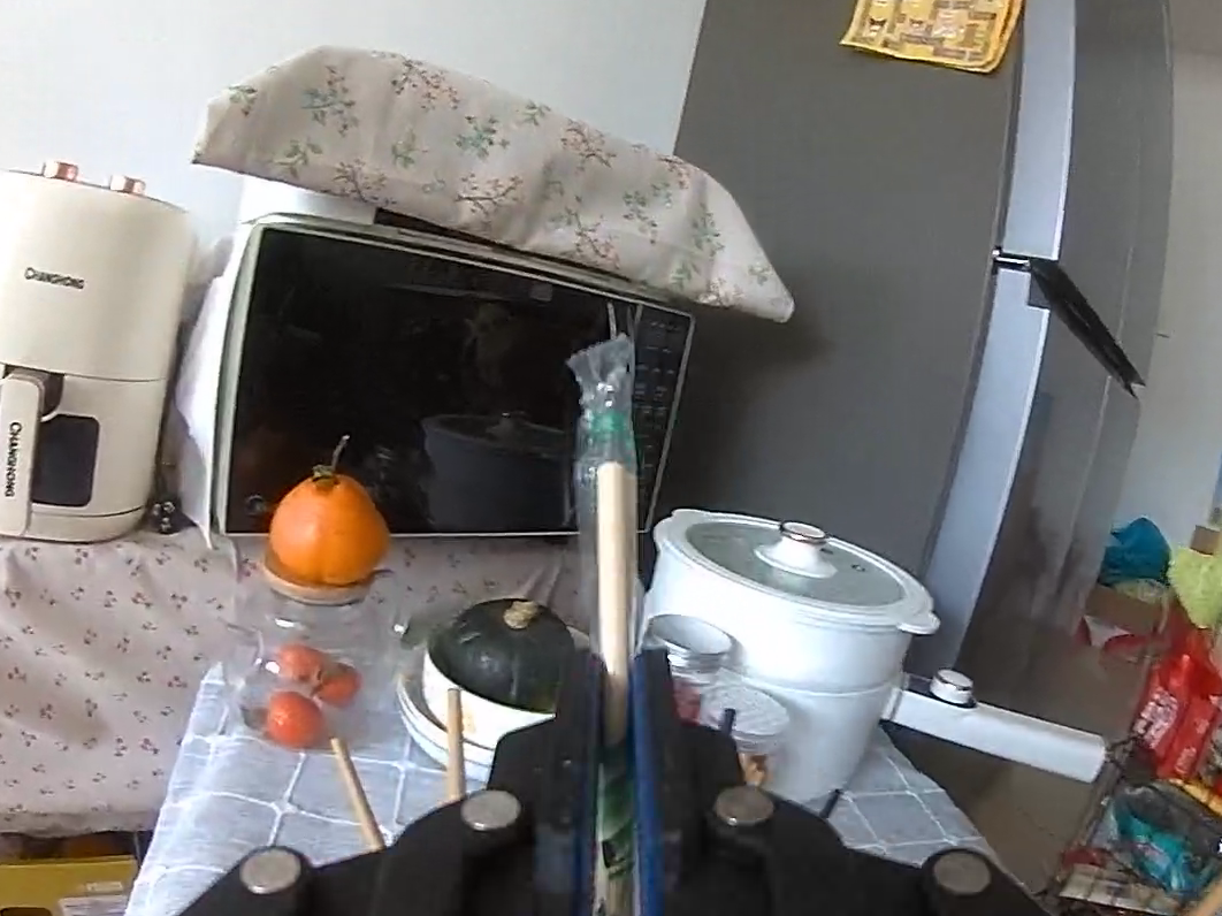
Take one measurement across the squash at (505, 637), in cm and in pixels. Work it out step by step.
Actual size ≈ 7.7 cm
Edges: (483, 698), (520, 599)
Size in pixels = sqrt((520 - 483)^2 + (698 - 599)^2) = 106 px
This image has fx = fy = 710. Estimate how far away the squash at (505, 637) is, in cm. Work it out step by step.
Depth = focal length * actual size / size in pixels = 710 * 7.7 / 106 = 51.6 cm
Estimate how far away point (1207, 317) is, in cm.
199.4
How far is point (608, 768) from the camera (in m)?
0.107
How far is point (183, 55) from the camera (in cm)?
58.0
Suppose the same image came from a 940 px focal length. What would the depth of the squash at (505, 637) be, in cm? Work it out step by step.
Depth = focal length * actual size / size in pixels = 940 * 7.7 / 106 = 68.3 cm
